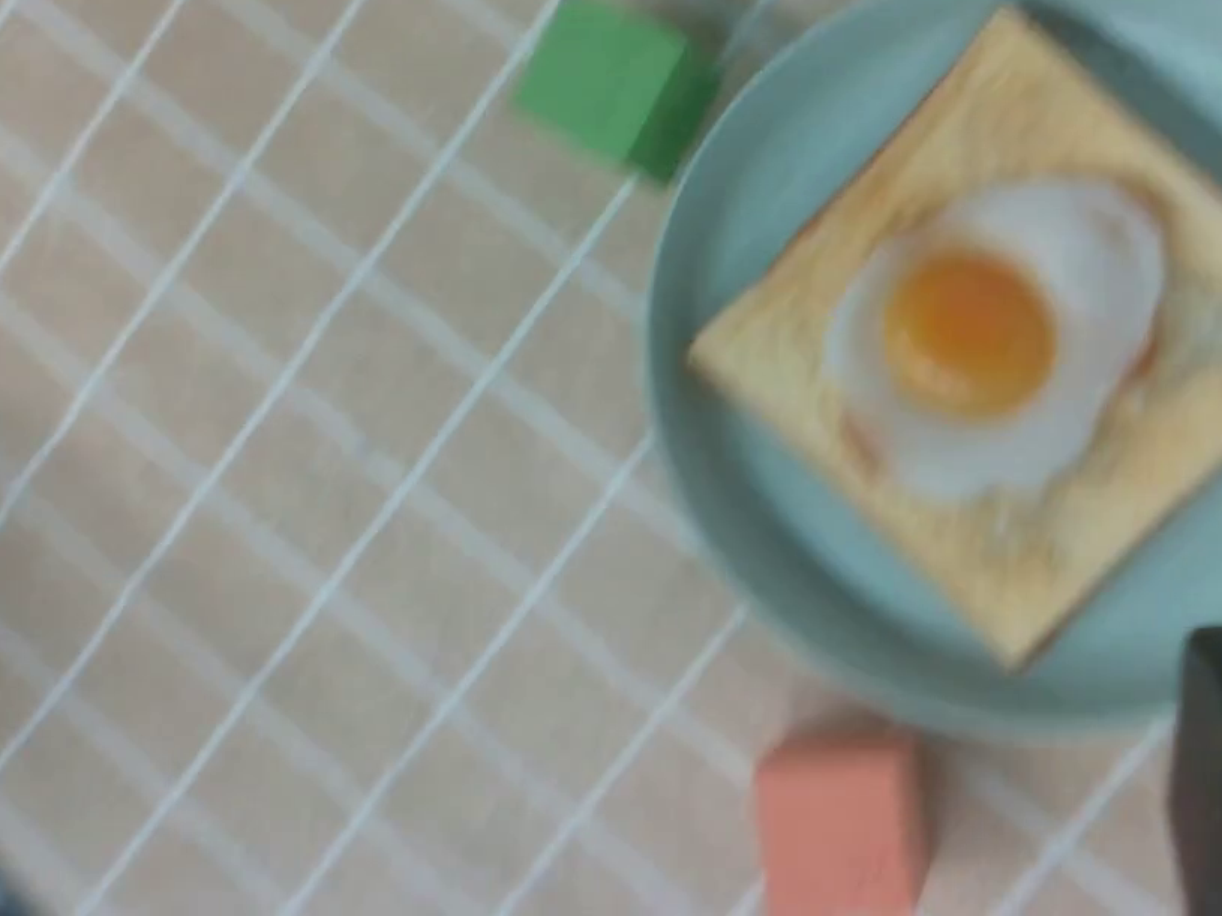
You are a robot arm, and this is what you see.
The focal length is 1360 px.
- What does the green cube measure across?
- 46 millimetres
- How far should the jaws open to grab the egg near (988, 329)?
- 66 millimetres
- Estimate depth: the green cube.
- 332 millimetres
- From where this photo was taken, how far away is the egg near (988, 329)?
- 320 millimetres
